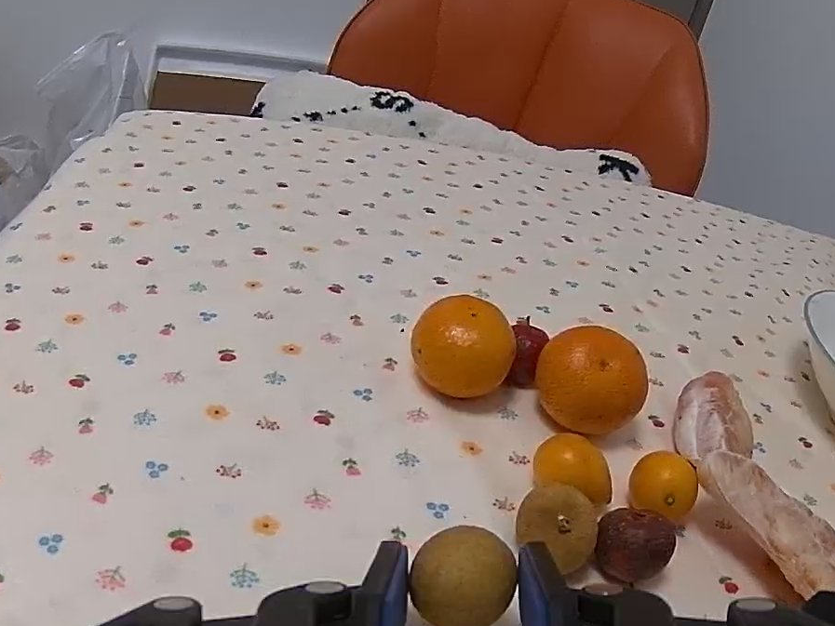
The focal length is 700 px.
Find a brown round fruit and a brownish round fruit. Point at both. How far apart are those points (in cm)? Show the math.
Brown round fruit: at (558, 518), depth: about 19.9 cm
Brownish round fruit: at (637, 543), depth: about 20.3 cm
Offset in the image plane: about 2.6 cm
Depth offset = 20.3 - 19.9 = 0.4 cm
Total distance = sqrt(offset in the image plane^2 + depth offset^2) = sqrt(2.6^2 + 0.4^2) = 2.6 cm
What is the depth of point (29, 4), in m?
1.229
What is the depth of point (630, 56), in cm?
78.0
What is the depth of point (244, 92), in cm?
146.3
